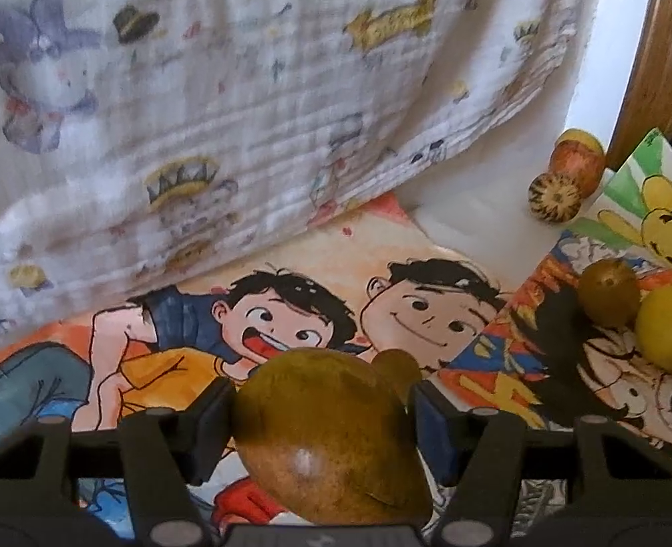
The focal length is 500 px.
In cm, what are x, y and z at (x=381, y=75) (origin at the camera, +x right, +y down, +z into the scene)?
(2.6, -10.8, 25.7)

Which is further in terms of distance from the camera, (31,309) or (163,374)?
(163,374)

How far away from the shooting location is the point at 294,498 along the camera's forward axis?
0.120 metres

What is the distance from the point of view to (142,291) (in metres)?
0.236

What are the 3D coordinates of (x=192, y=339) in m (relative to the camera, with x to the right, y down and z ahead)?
(-0.075, 0.035, 0.252)

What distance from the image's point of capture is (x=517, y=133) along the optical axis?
0.503 meters

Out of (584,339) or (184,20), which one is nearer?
(184,20)

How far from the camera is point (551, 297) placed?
0.337 metres

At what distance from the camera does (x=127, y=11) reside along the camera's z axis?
0.493ft

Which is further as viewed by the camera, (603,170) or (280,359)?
(603,170)

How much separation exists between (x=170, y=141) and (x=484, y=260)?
25.5cm

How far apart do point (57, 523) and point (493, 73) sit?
1.248 ft

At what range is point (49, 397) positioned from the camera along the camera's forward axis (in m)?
0.199

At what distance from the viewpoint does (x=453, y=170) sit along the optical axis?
43.9 cm

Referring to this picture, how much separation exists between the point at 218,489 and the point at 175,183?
0.131 meters

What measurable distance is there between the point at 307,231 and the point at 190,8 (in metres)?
0.185

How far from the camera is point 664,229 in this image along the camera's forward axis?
1.529 feet

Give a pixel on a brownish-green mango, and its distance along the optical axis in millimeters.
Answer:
[328,434], 121 millimeters
